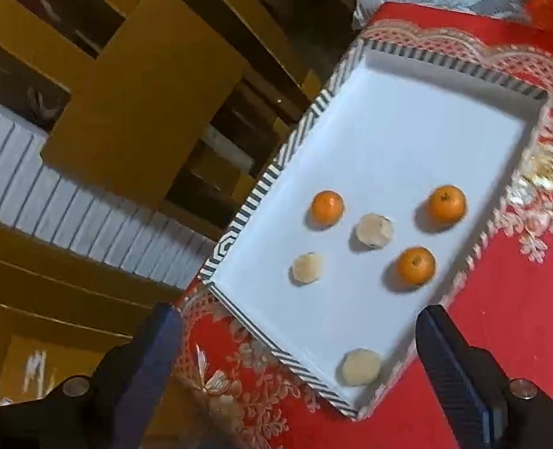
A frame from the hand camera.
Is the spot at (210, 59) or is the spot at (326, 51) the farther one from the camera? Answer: The spot at (326, 51), I'd say.
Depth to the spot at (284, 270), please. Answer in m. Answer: I'd estimate 0.388 meters.
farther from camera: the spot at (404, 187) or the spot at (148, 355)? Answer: The spot at (404, 187) is deeper.
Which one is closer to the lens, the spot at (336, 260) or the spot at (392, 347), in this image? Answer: Pretty sure it's the spot at (392, 347).
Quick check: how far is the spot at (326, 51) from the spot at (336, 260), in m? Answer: That's roughly 0.838 meters.
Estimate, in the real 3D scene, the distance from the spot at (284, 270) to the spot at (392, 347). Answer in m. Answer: Around 0.135 meters, point to point.
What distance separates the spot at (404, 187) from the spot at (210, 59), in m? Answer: It's about 0.524 meters.
